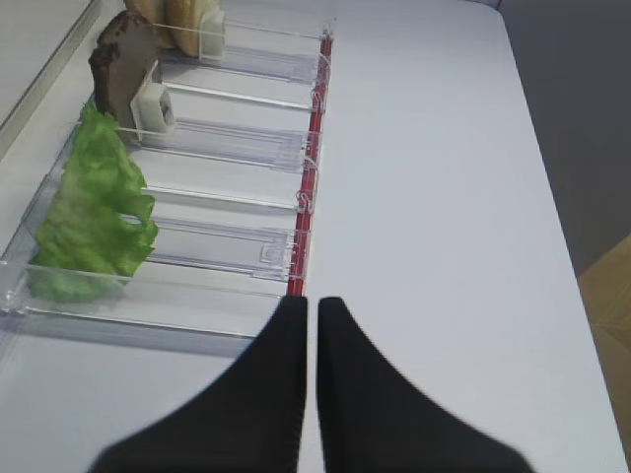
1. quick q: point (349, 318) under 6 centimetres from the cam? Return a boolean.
False
